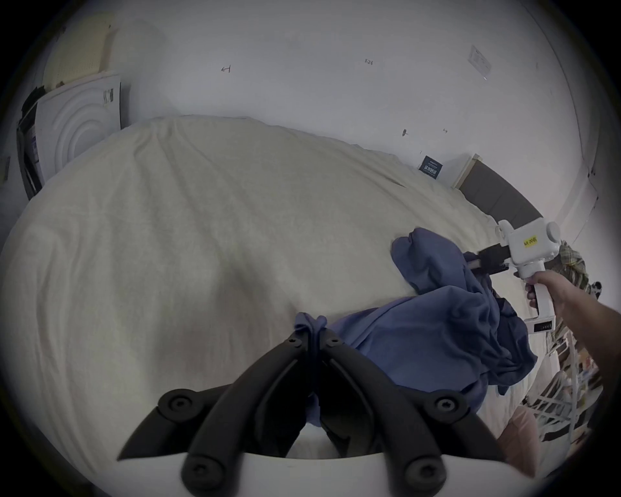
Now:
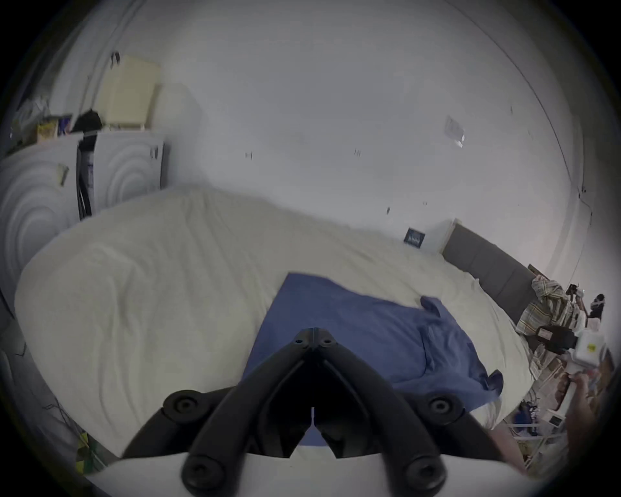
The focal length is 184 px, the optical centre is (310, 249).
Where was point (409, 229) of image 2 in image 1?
[426, 157]
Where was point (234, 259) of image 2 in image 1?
[196, 188]
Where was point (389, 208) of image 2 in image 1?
[406, 131]
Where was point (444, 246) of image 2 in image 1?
[461, 181]
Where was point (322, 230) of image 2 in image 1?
[329, 147]
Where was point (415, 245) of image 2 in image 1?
[431, 175]
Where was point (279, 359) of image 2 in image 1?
on the gripper
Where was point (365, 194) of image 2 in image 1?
[378, 110]
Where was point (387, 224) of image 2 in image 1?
[403, 147]
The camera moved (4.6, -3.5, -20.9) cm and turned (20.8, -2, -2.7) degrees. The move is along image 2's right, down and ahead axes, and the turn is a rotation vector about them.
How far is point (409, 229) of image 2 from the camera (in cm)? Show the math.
In image 1: (426, 157)
Lens distortion: too large to triangulate
Depth by eye ≈ 124.6 cm
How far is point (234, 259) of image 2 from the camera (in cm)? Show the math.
In image 1: (196, 188)
Lens distortion: too large to triangulate
Depth by eye ≈ 46.7 cm
